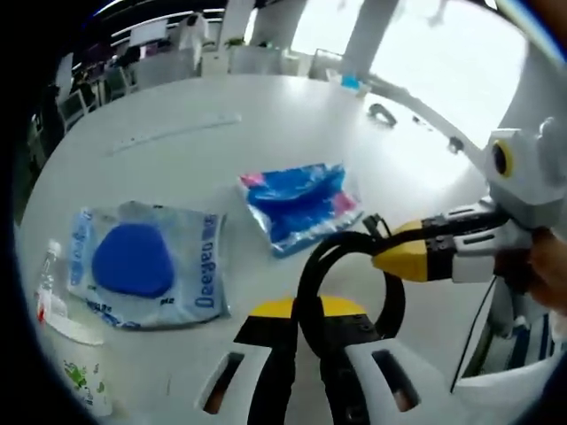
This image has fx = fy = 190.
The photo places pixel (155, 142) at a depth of 24 cm.
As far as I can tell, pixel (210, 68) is 176 cm from the camera.
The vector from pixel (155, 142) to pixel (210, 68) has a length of 266 cm.
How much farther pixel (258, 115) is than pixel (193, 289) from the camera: 24 cm.
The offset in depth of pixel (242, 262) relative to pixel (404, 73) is -133 cm.
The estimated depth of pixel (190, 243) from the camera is 15 cm.
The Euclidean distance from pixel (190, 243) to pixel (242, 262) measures 5 cm.
